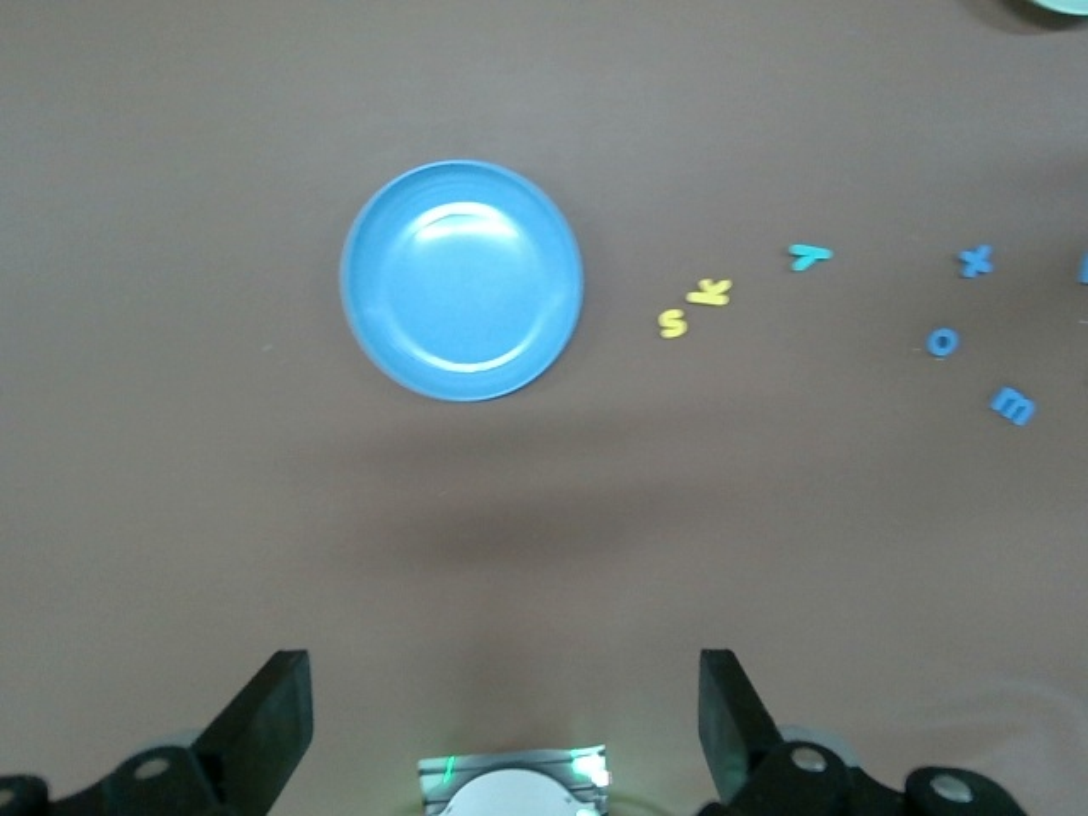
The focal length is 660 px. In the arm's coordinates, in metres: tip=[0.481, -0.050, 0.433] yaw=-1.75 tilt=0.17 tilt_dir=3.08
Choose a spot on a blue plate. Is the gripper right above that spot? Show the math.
Blue plate: at (461, 281)
Spot straight below the gripper: (526, 361)
Gap right in the picture: about -0.054 m
Gap up in the picture: about 0.069 m
Picture right, in the arm's axes = (cos(yaw), sin(yaw)) = (cos(-1.75), sin(-1.75)) = (-0.178, -0.984)
Picture up, in the arm's axes = (-sin(yaw), cos(yaw)) = (0.984, -0.178)
Move = gap right * picture right + gap up * picture up = -0.054 * (-0.178, -0.984) + 0.069 * (0.984, -0.178) = (0.078, 0.041) m
Target = tip + move = (0.481, -0.050) + (0.078, 0.041) = (0.559, -0.009) m
Length of the move = sqrt(0.078^2 + 0.041^2) = 0.088 m
Lined up (within 0.02 m)? 0.088 >= 0.02, so no
